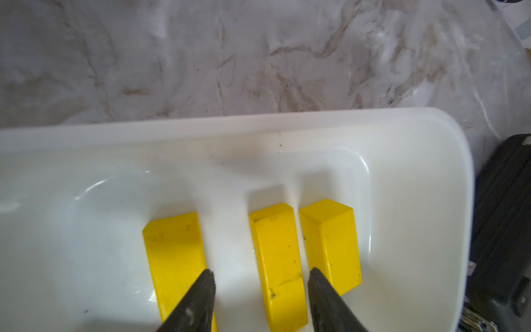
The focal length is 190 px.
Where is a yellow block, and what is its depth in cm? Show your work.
Position in the image: (327, 218)
Edges: (306, 252), (357, 242)
Apparent size = sqrt((357 - 306)^2 + (252 - 242)^2) = 52 px
True size: about 3.6 cm
Distance from the camera = focal length * true size / apparent size = 190 * 3.6 / 52 = 13.2 cm
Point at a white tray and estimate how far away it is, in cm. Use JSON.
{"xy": [85, 188], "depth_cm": 10.0}
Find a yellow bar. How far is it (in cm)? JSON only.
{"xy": [172, 235], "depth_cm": 10.3}
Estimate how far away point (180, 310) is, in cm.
6.8
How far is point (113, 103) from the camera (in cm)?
10.0
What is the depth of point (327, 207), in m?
0.135
